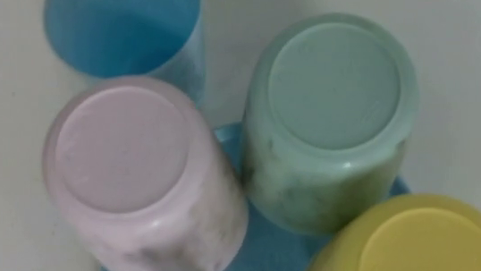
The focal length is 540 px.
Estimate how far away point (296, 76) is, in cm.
19.3
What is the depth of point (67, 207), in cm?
18.1
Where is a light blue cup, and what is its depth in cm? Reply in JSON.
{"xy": [112, 29], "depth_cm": 32.1}
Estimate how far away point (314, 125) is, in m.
0.189
